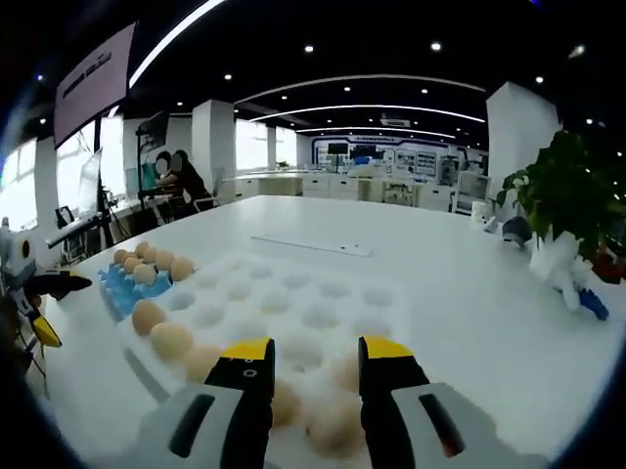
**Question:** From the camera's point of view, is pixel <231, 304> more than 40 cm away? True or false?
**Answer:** False.

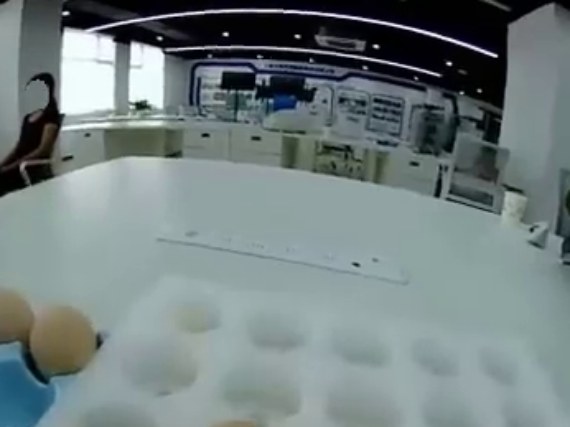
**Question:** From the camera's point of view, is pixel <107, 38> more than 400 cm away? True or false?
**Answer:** True.

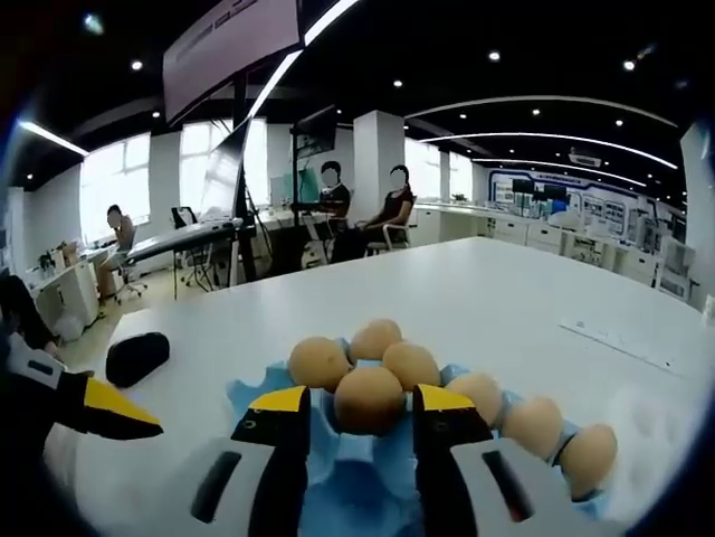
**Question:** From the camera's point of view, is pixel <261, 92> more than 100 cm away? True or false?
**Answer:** True.

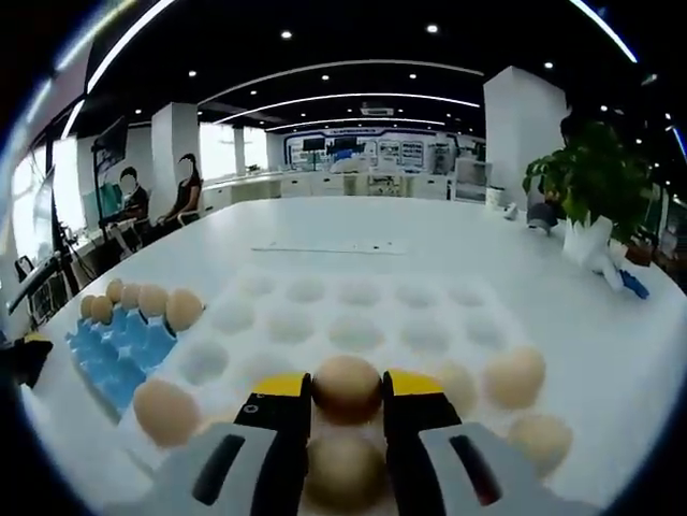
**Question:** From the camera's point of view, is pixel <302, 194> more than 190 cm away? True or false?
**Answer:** True.

